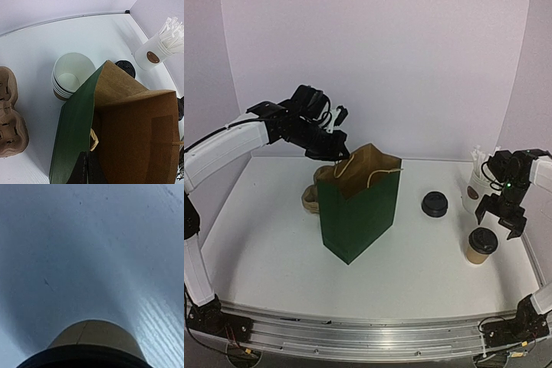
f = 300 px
Depth check: which is nearer the camera, pixel (152, 250) or pixel (51, 357)?
Answer:
Pixel (51, 357).
How far from the camera would you say pixel (172, 272) is? Give it in cm.
Answer:
~19.6 centimeters.
Is the gap between the camera and pixel (137, 274) smaller than 8 centimeters?
Answer:
No.
Estimate the camera's range to pixel (32, 260). Give it in cm.
Answer:
~20.2 centimeters.
Report the depth value at pixel (81, 239). Give it in cm.
Answer:
~19.7 centimeters.
